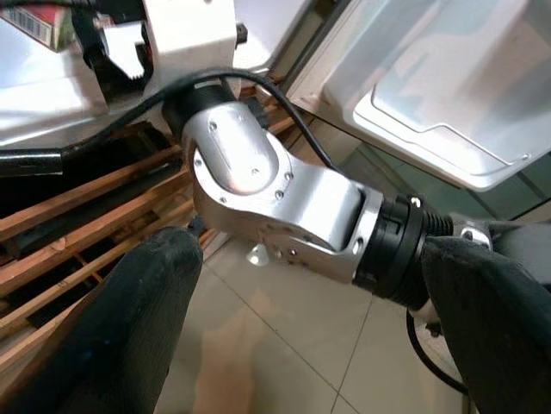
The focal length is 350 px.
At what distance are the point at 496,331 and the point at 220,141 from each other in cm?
14.8

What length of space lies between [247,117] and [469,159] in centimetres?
45.7

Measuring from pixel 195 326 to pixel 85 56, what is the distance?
2.506ft

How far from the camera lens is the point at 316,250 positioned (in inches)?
7.03

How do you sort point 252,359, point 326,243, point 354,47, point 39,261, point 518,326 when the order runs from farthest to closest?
point 252,359 > point 354,47 > point 39,261 > point 326,243 > point 518,326

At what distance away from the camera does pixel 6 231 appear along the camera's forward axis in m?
0.21

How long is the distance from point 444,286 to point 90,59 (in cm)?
21.2

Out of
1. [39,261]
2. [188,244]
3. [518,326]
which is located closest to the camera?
[518,326]

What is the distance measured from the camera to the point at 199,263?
0.330ft

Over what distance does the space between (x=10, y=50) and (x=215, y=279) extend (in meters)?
0.79

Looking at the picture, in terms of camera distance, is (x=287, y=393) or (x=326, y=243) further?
(x=287, y=393)

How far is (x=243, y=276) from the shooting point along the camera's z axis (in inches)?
40.56

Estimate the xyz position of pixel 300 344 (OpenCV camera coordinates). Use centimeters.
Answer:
(6.0, 39.5, 102.0)

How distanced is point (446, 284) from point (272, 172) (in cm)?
11.3

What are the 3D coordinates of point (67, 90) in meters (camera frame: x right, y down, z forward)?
(-0.137, -0.076, 0.224)

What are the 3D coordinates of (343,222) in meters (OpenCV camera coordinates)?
(0.033, 0.007, 0.179)

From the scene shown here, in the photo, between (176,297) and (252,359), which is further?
(252,359)

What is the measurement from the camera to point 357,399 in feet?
3.37

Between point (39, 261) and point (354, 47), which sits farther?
point (354, 47)

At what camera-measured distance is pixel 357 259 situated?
17.7 cm

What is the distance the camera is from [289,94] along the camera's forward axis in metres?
0.46

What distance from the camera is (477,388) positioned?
0.07 m

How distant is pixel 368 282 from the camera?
18.9 centimetres
